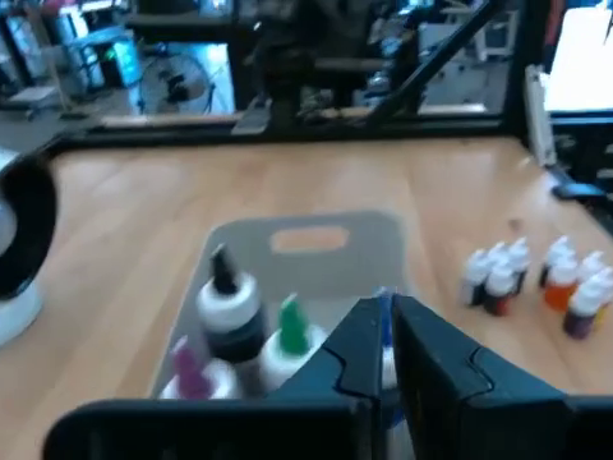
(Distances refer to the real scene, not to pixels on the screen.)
The straight-line distance between point (415,202) and point (161,95) is 130 in.
Out of point (252,156) and point (356,179), closest to the camera is point (356,179).
Along the camera's viewing axis, point (238,59) is 41 in out.
In this image, the depth of point (258,182) is roughly 22 in.
Point (238,59) lies at a distance from point (356,179) of about 26 in.
When point (208,36) and point (415,202) are compared by distance to the camera, the closer is point (415,202).
Seen from the camera, point (161,95) lies at a depth of 132 in.
